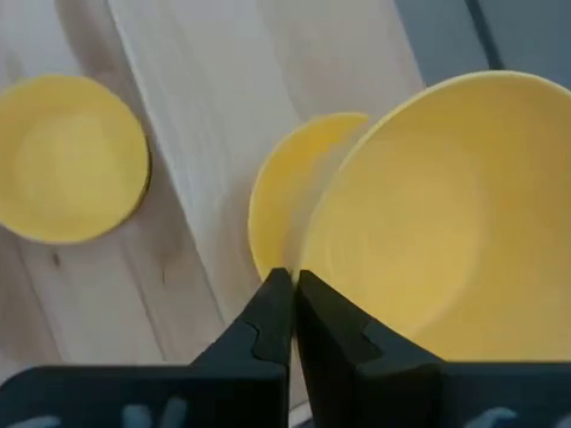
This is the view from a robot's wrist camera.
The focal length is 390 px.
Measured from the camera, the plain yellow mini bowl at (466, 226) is 0.160 m away.
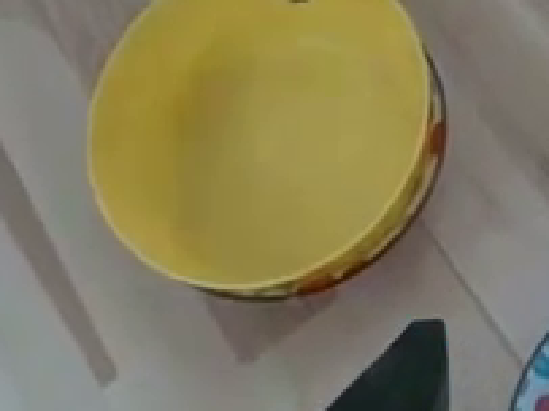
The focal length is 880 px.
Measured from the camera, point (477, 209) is 0.338 m away.
